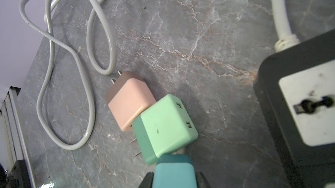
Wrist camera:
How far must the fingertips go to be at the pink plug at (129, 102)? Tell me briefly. Around 0.074m, I'd say.
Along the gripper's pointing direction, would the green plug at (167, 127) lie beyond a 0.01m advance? yep
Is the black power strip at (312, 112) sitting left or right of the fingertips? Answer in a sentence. The answer is right.
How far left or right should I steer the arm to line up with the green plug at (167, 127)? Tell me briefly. Probably 0.004m left.
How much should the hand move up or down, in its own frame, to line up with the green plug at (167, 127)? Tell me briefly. Target offset 0.024m up.
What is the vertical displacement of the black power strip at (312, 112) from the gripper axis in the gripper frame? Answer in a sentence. You need 0.054m up.
